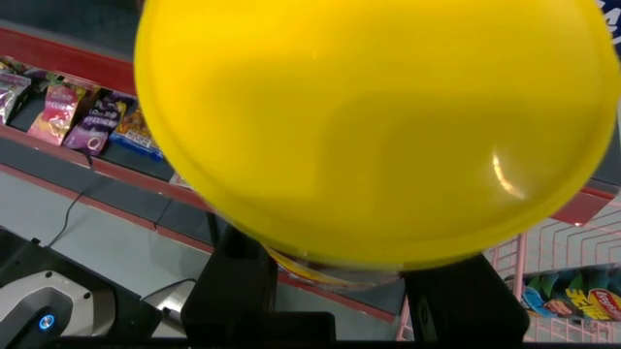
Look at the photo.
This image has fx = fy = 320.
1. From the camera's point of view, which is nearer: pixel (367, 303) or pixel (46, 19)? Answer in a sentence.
The nearer one is pixel (46, 19).
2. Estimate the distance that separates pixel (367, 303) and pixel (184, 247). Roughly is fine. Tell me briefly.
Approximately 66 centimetres.
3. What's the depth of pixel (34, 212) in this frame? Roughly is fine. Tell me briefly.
Looks like 125 centimetres.
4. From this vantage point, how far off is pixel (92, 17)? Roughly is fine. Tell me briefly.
Around 40 centimetres.
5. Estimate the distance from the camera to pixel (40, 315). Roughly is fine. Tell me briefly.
38 centimetres from the camera.
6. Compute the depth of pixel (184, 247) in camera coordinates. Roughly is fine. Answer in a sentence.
That's 116 centimetres.
